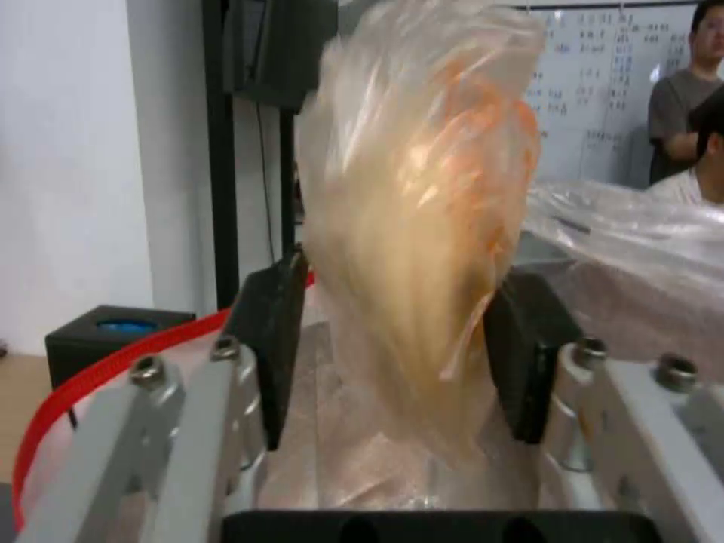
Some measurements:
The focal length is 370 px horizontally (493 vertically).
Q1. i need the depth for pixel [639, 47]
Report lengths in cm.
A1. 228.7 cm.

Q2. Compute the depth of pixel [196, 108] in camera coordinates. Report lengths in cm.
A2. 82.6 cm.

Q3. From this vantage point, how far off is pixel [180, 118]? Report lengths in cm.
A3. 77.7 cm.

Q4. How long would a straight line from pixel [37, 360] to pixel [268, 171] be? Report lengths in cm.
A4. 70.7 cm.

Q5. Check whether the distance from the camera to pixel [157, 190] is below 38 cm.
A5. No.

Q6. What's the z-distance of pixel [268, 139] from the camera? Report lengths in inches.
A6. 46.8 in.

